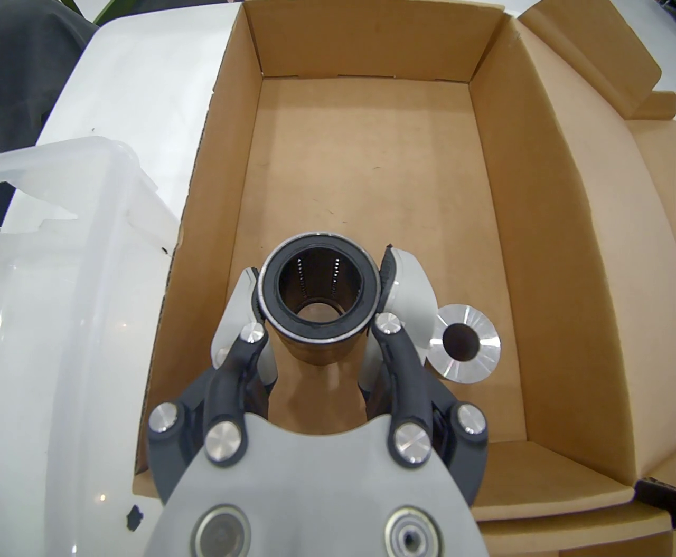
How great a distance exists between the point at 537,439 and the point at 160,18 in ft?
1.835

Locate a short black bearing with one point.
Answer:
(317,346)

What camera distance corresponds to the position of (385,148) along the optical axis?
21.4cm

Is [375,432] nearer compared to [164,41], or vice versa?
[375,432]

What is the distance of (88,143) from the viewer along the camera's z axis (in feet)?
0.347

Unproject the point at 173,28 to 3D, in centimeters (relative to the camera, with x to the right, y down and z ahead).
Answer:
(-18.4, -29.5, 28.0)

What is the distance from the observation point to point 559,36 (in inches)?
7.10

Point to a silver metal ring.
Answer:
(465, 344)

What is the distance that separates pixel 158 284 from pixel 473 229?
0.244 meters

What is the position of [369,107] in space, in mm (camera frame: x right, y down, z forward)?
(40, -152, 227)

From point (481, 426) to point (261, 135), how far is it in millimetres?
246

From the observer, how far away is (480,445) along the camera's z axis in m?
0.062

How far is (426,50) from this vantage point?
210 millimetres

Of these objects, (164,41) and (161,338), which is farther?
(164,41)

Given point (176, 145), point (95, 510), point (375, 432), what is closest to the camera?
point (375, 432)

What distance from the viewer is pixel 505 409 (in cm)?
15.7

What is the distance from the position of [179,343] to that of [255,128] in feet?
0.629

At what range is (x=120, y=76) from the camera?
26.0cm

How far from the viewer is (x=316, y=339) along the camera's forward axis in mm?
95
